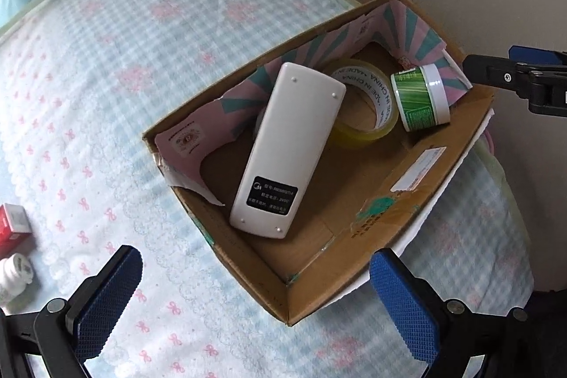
**Question:** What gripper opening do I need for the remote?
**Answer:** approx. 5.7 cm

**Question:** Which is further off, the bedspread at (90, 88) or the green jar?
**Answer:** the bedspread

**Question:** depth from camera for the remote
**Answer:** approx. 22.1 cm

**Question:** Distance of the tape roll from the lens?
**Answer:** approx. 30.1 cm

**Question:** Depth reading at the box?
**Answer:** approx. 21.6 cm

